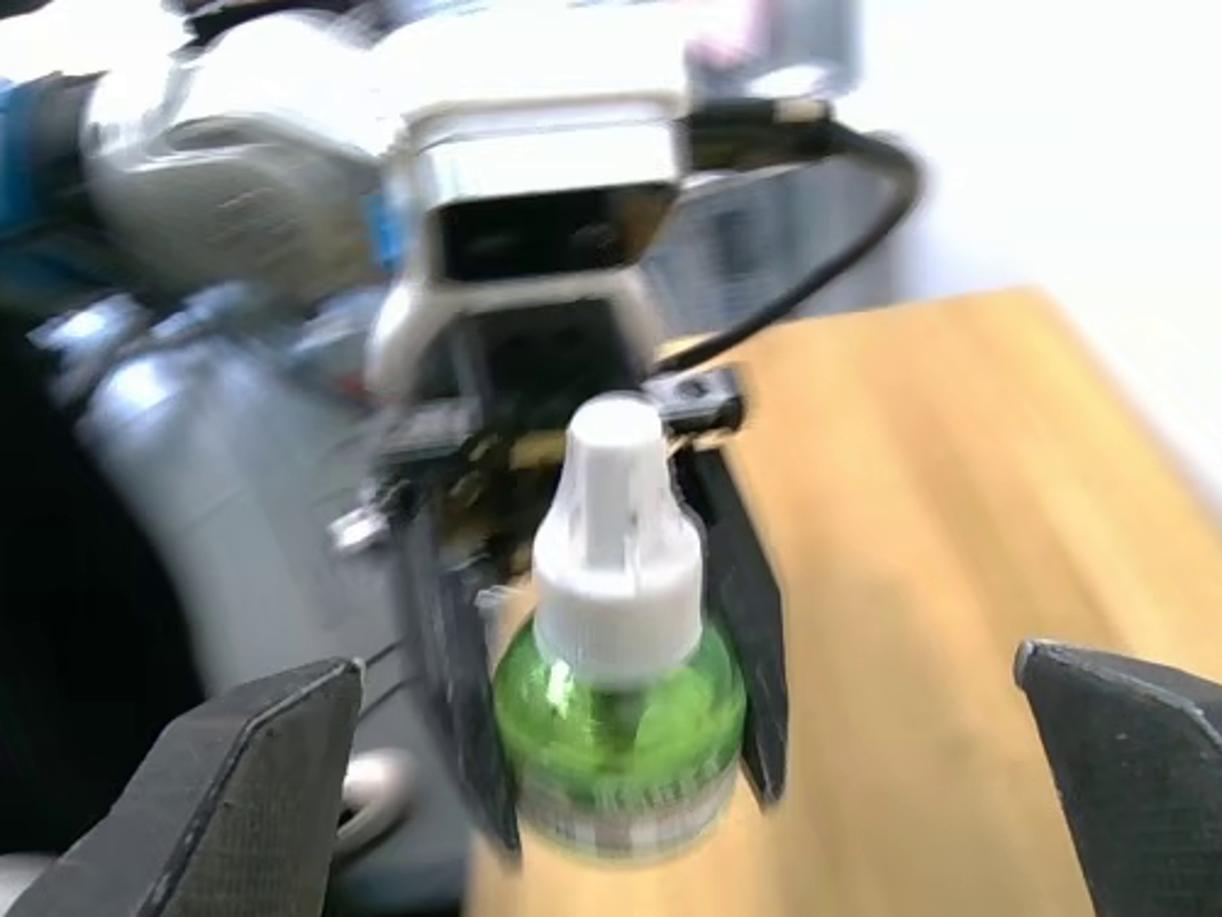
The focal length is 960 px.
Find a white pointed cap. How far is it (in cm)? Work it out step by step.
Location: (618, 547)
Opposite edges: (535, 541), (701, 541)
Size in pixels = 701 − 535 = 166 px
Actual size ≈ 2.3 cm
Distance from the camera = focal length × actual size / size in pixels = 960 × 2.3 / 166 = 13.3 cm
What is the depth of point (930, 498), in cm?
39.9
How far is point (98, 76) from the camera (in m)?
0.252
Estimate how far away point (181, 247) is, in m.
0.257
